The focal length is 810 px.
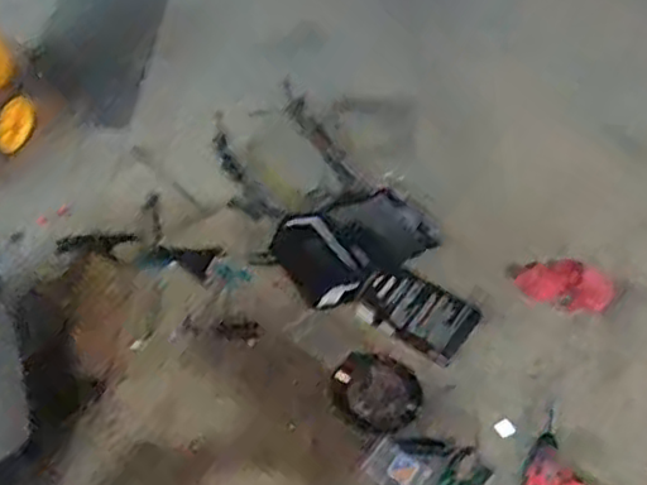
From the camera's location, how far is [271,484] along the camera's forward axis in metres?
1.347

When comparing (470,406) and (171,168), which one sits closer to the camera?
(470,406)

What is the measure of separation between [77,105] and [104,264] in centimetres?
62.0

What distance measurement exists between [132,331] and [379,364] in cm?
47.7

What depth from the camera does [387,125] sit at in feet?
5.920

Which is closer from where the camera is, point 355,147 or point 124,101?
point 355,147

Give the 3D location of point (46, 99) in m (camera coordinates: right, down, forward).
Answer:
(-0.690, -0.357, 2.017)

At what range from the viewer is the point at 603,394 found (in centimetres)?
157.4

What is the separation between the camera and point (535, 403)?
1.554m

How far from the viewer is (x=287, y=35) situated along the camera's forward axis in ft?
6.688

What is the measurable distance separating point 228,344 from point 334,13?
914 millimetres

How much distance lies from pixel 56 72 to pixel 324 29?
0.665 m

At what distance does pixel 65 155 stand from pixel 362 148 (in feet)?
2.247

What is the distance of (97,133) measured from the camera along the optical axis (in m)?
1.836

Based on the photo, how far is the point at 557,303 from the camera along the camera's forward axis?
1.634 meters

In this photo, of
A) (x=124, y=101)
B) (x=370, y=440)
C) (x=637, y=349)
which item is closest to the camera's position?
(x=370, y=440)

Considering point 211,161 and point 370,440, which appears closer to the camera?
point 370,440

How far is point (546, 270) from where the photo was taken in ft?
5.285

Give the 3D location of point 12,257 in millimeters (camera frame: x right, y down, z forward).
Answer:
(-667, 31, 1728)

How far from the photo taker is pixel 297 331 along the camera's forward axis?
1.517 meters

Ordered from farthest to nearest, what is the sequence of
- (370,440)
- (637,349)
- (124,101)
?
(124,101)
(637,349)
(370,440)

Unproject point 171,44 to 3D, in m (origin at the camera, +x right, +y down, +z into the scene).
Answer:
(-0.362, -0.470, 1.932)

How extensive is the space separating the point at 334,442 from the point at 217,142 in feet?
2.528
